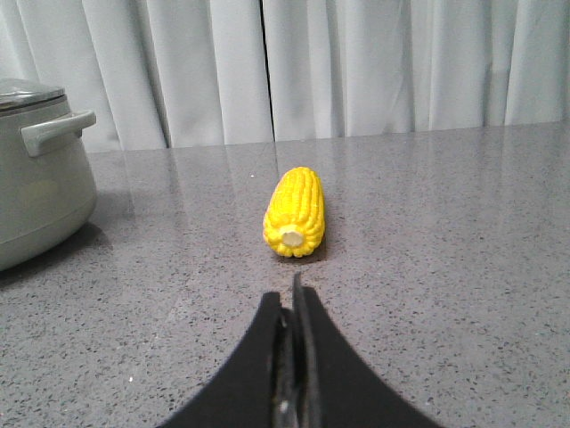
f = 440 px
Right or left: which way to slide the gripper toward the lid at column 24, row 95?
My answer: left.
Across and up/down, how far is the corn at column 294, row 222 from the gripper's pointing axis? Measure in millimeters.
Shift 5 mm right and 65 mm down.
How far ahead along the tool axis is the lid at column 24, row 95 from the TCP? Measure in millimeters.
The lid at column 24, row 95: 281 mm.
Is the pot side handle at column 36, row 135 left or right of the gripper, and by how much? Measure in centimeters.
Estimate: 20.6 cm left.
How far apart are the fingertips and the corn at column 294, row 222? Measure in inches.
9.1 in away.
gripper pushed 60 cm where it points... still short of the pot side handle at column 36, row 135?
Nope.
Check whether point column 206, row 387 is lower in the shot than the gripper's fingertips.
Yep.
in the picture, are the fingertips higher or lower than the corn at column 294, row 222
In the picture, the fingertips appear lower than the corn at column 294, row 222.
